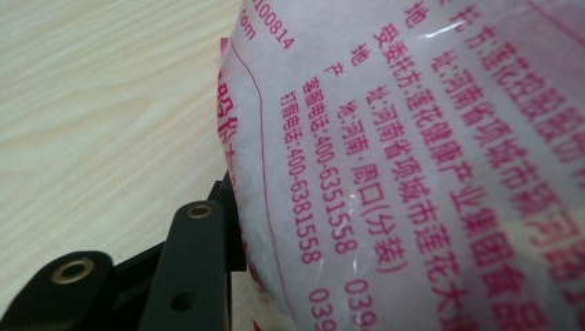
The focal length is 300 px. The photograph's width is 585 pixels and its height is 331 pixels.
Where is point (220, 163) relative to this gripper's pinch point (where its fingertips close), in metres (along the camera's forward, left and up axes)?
(0.017, 0.041, 0.003)

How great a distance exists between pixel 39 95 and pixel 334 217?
0.159m

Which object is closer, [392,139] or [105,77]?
[392,139]

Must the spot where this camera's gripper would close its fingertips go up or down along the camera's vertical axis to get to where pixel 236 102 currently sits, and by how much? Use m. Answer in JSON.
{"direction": "up", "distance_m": 0.021}

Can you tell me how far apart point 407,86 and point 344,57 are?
0.061 ft

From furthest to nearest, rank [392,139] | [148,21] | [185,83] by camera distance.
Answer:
1. [148,21]
2. [185,83]
3. [392,139]

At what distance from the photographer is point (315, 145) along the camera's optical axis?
0.236 feet

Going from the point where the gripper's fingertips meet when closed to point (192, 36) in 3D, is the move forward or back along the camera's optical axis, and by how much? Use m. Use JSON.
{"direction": "forward", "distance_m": 0.055}

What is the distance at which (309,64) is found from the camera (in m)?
0.079

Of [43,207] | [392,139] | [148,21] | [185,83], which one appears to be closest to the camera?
[392,139]

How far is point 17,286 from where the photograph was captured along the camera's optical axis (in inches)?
3.99

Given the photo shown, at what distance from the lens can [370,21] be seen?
7.1cm

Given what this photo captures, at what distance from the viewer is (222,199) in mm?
92

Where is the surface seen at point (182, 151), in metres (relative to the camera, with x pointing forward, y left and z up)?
(0.130, 0.048, 0.006)

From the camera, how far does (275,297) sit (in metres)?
0.068

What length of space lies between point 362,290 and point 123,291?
5.3 centimetres

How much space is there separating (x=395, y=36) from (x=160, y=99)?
0.116 metres

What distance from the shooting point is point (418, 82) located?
6.2 centimetres

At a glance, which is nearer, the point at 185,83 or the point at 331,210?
the point at 331,210

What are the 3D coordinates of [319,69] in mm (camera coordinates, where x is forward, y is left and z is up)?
(77, -7, 25)

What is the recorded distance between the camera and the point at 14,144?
0.129 metres

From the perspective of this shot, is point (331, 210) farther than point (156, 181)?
No

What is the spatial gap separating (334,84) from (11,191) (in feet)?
0.438

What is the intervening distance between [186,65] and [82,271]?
12.1 cm

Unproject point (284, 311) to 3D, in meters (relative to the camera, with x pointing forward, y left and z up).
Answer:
(0.066, 0.002, -0.032)

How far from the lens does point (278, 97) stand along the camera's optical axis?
3.25 inches

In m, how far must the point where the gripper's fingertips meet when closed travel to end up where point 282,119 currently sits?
0.037
